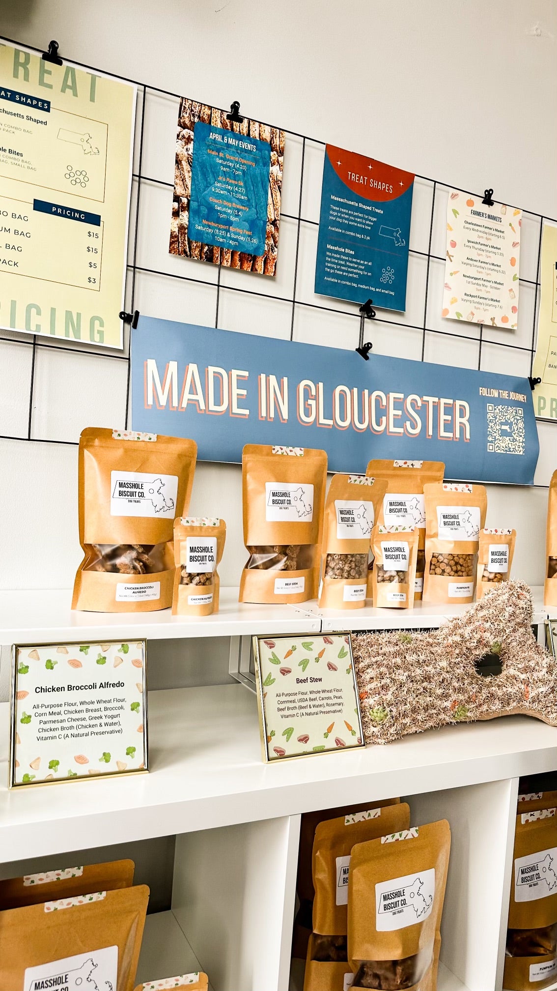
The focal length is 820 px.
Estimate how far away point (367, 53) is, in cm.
143.0
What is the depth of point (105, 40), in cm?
120.7
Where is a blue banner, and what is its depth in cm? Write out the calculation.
Location: (330, 402)
Opposite edges: (131, 373), (535, 435)
Size in the image = √((535 − 131)² + (435 − 373)²) = 409 px
Real size ≈ 69.4 cm
Depth = focal length × real size / size in the image = 820 × 69.4 / 409 = 139.1 cm
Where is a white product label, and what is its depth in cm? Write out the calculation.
Location: (143, 494)
Opposite edges: (110, 491), (176, 497)
Size in the image = √((176 − 110)² + (497 − 491)²) = 66 px
Real size ≈ 8.4 cm
Depth = focal length × real size / size in the image = 820 × 8.4 / 66 = 104.4 cm
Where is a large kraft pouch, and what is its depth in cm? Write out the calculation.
Location: (129, 518)
Opposite edges: (117, 611), (139, 433)
Size in the image = √((139 − 117)² + (611 − 433)²) = 179 px
Real size ≈ 22.8 cm
Depth = focal length × real size / size in the image = 820 × 22.8 / 179 = 104.4 cm
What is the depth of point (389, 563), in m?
1.207
